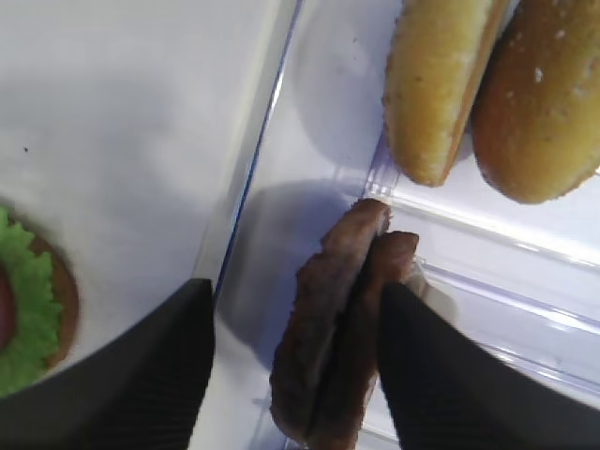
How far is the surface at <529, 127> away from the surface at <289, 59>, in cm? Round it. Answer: Going straight from the surface at <529, 127> to the surface at <289, 59> covers 12 centimeters.
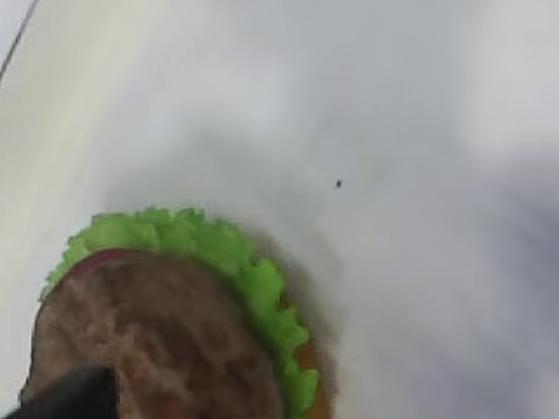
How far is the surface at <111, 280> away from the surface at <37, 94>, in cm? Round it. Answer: Going straight from the surface at <111, 280> to the surface at <37, 94> covers 10 centimeters.
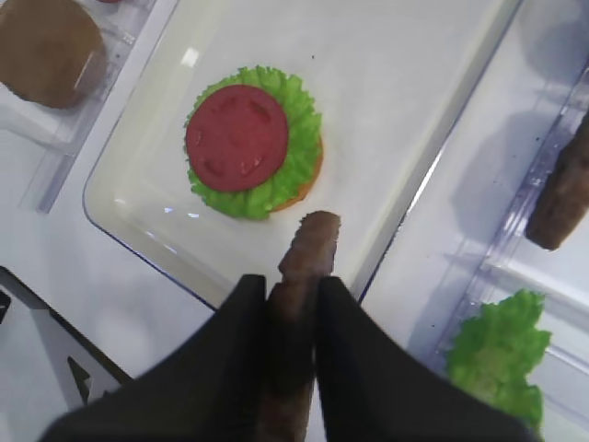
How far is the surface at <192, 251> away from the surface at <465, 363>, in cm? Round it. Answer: Going straight from the surface at <192, 251> to the surface at <465, 363> covers 22 centimeters.
